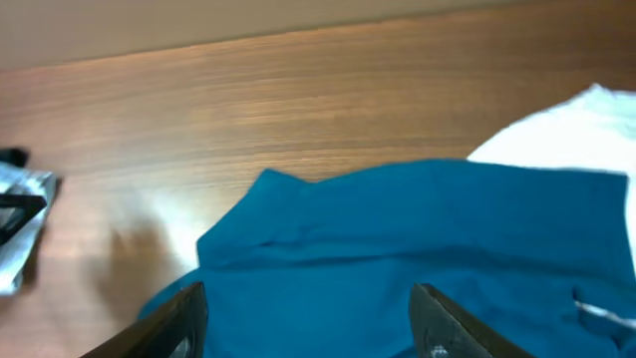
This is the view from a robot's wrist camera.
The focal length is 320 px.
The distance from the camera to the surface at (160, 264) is 445 mm.
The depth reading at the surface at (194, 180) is 484 mm.
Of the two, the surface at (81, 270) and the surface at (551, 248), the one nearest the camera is the surface at (551, 248).
